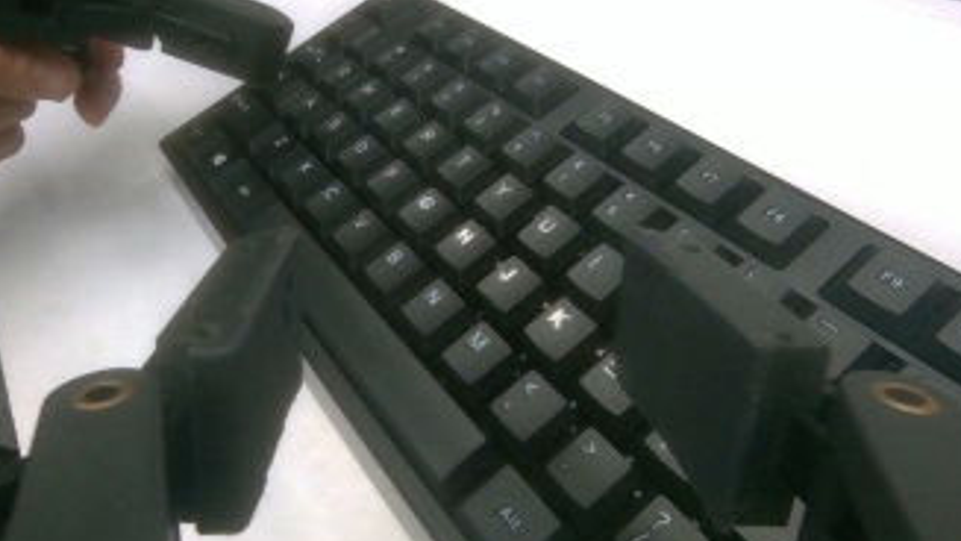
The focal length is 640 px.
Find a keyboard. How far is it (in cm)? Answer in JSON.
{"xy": [468, 172], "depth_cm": 19.7}
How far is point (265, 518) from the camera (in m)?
0.169
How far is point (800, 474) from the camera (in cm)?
6.8
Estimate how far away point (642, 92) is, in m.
0.232
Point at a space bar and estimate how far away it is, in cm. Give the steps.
Pixel: (430, 427)
Edges: (357, 389), (408, 348)
Apparent span = √((408 - 357)² + (389 - 348)²) = 65 px
Real span ≈ 1.7 cm
Distance from the camera = focal length · real span / apparent span = 640 · 1.7 / 65 = 16.7 cm
